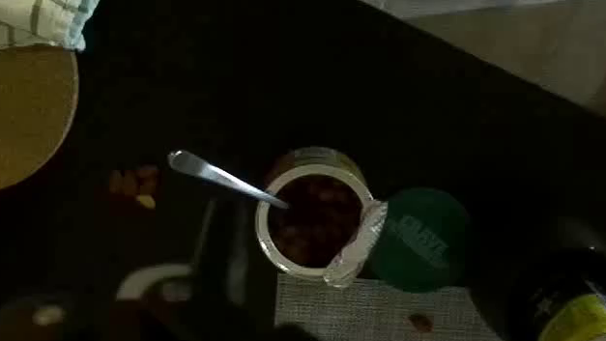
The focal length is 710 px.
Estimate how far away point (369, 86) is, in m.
0.540
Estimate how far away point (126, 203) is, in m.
0.560
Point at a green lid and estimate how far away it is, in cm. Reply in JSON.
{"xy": [417, 259], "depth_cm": 56.6}
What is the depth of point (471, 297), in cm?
54.4
